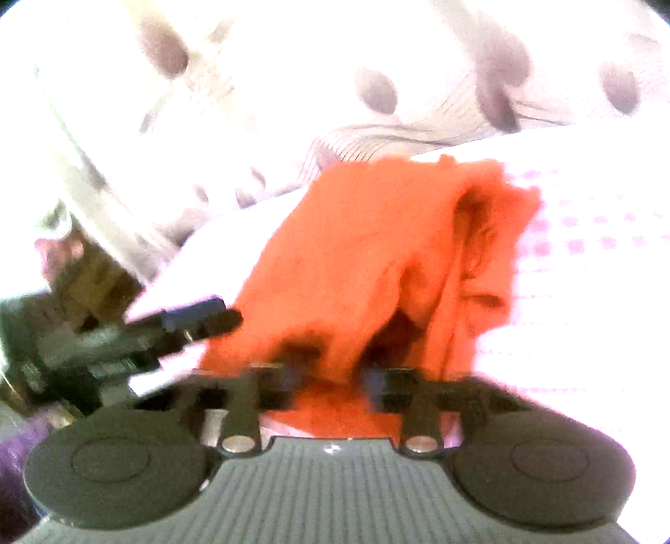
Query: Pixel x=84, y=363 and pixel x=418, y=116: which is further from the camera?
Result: pixel x=418, y=116
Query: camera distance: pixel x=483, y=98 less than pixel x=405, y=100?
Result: yep
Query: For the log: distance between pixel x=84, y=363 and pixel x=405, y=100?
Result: approximately 429 millimeters
